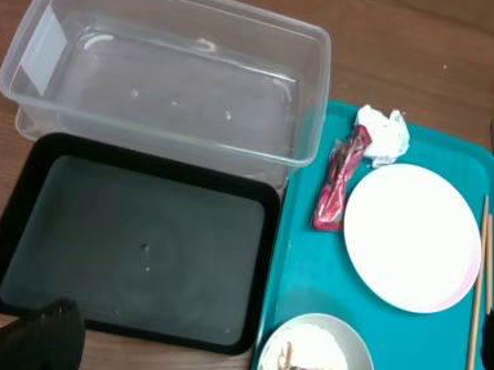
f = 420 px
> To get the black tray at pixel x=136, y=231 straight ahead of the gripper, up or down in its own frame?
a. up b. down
b
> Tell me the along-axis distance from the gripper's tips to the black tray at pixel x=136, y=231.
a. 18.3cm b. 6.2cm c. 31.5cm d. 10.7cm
c
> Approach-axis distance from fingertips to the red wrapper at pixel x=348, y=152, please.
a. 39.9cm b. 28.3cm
a
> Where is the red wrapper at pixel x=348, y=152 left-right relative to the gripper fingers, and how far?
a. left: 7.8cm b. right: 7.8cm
b
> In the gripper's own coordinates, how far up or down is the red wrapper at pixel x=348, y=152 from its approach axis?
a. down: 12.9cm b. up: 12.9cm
a
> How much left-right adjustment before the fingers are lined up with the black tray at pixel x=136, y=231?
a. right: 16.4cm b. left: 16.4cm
b
